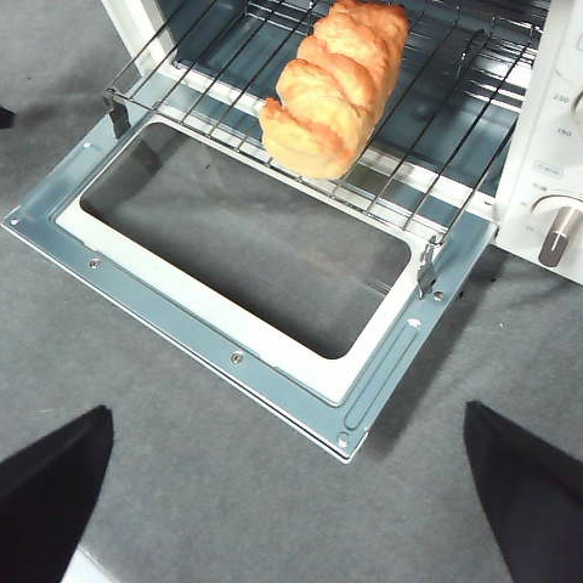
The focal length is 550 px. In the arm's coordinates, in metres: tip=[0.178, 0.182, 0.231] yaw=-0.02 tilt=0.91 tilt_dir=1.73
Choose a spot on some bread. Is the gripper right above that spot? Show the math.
Bread: at (333, 85)
Spot straight below the gripper: (371, 528)
Error right in the image: about 0.005 m, ignoring height (the point only appears left of the landing spot because of the viewpoint)
Error up in the image: about 0.199 m
Image right, in the arm's axes = (cos(yaw), sin(yaw)) = (cos(-0.02), sin(-0.02)) = (1.000, -0.020)
Image up, in the arm's axes = (-sin(yaw), cos(yaw)) = (0.020, 1.000)
Move = error right * image right + error up * image up = 0.005 * (1.000, -0.020) + 0.199 * (0.020, 1.000) = (0.009, 0.199) m
Goal = tip + move = (0.178, 0.182) + (0.009, 0.199) = (0.187, 0.381) m
Length of the move = sqrt(0.009^2 + 0.199^2) = 0.199 m
Lined up (within 0.02 m)? 0.199 >= 0.02, so no
